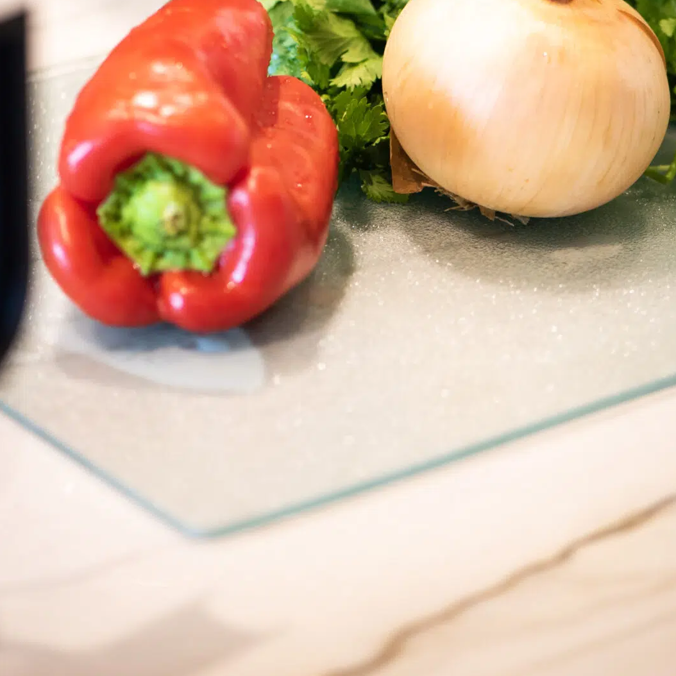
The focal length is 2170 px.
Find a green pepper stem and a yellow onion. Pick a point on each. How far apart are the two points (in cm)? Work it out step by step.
Green pepper stem: pixel (167, 216), depth ~ 62.0 cm
Yellow onion: pixel (524, 89), depth ~ 66.4 cm
Offset in the image plane ~ 11.1 cm
Depth offset = 66.4 - 62.0 = 4.4 cm
Straight-line distance = sqrt(offset in the image plane**2 + depth offset**2) = sqrt(11.1**2 + 4.4**2) = 11.9 cm
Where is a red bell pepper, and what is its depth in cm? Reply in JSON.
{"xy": [190, 173], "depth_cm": 62.7}
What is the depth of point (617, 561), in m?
0.58
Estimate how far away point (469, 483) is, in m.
0.60
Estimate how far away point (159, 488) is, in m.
0.59
